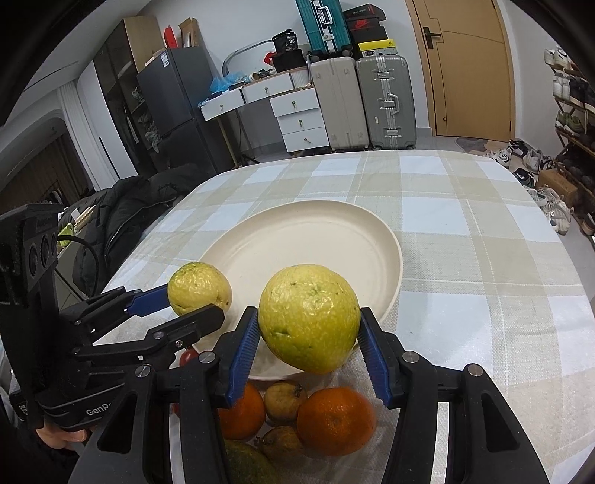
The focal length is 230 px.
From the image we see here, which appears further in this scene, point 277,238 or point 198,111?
point 198,111

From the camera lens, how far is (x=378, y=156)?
466 millimetres

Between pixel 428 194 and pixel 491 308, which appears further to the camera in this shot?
pixel 428 194

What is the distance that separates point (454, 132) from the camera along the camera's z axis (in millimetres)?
2040

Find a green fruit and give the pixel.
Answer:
(249,465)

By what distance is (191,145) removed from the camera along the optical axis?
229.8 cm

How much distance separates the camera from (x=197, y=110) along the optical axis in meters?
2.00

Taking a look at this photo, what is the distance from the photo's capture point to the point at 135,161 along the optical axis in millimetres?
2552

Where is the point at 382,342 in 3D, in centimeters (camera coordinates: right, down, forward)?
(3.0, 3.5, 8.4)

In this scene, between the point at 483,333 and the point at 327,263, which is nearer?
the point at 483,333

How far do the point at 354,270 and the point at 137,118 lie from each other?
371.0 cm

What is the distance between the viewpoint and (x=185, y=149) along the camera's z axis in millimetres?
2366

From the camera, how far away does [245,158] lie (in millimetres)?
2841

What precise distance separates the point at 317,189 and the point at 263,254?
0.19m

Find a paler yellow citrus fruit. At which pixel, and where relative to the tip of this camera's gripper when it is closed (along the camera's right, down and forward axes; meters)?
[308, 317], offset (-0.001, -0.011, -0.034)

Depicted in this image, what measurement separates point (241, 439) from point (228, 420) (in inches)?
1.11

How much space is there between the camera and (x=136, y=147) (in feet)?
8.00

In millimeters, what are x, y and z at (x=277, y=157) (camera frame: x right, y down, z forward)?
(-349, -1159, 2465)

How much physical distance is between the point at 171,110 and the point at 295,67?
5.347ft
